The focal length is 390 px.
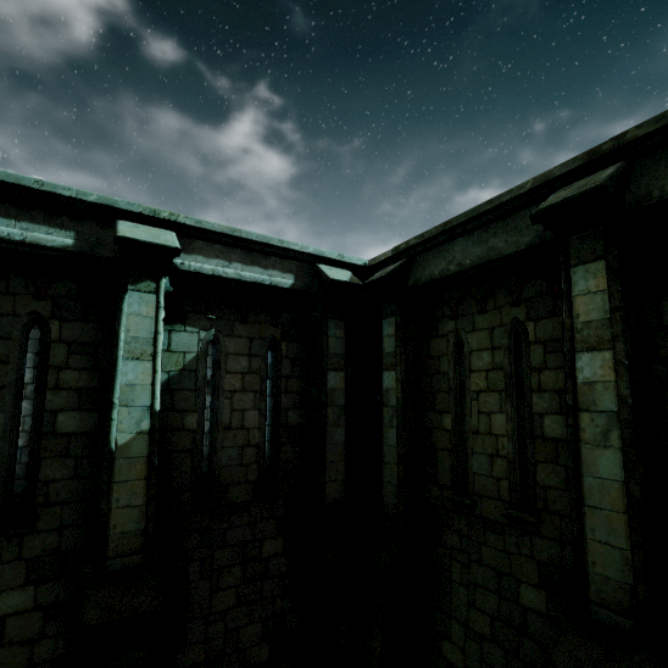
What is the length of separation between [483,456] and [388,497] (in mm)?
1828

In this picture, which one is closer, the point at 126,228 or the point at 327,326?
the point at 126,228

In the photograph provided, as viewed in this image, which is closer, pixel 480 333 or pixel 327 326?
pixel 480 333

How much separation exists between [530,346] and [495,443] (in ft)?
4.60

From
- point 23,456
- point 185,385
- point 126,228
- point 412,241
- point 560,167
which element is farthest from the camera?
point 23,456

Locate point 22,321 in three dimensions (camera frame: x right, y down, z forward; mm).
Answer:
(-3923, -152, 5085)

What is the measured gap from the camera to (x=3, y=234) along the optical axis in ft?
16.2

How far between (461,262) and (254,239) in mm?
3296

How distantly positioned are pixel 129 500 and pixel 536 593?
5.18m

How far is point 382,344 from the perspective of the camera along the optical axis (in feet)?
22.5

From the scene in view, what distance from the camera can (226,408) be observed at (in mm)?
6224

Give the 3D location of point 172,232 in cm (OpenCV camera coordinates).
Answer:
(-235, -148, 588)

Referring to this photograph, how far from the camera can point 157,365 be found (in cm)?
535

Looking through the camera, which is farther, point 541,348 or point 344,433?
point 344,433

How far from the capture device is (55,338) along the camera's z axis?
17.2 ft

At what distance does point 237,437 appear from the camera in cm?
625

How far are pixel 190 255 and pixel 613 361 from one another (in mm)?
5638

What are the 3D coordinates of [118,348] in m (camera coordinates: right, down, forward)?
(-2.78, 0.19, 5.15)

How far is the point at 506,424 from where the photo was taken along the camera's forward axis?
16.7 ft

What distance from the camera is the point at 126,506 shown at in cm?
494

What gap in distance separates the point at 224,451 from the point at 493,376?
13.8 feet

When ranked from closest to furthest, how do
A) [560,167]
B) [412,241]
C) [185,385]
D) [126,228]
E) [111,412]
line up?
[560,167]
[111,412]
[126,228]
[185,385]
[412,241]

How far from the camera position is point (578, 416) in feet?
12.8
